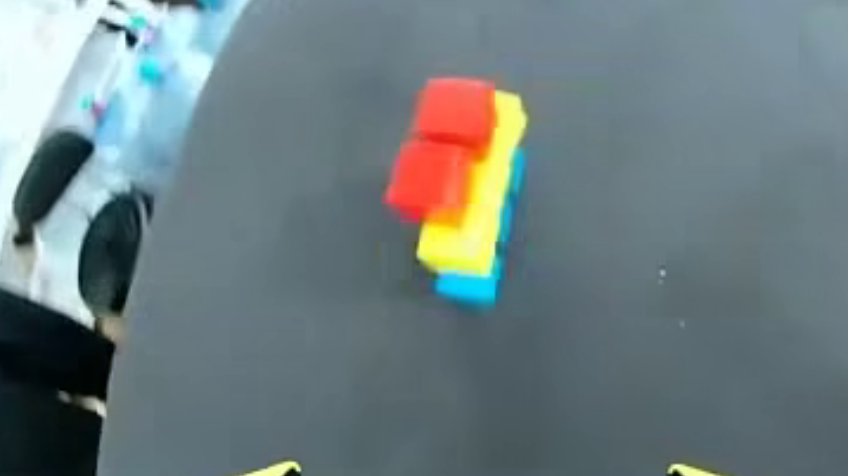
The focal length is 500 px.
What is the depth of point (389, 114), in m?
0.371
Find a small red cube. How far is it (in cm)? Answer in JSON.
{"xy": [434, 174], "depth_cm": 21.6}
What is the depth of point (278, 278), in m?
0.361
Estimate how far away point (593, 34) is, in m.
0.349
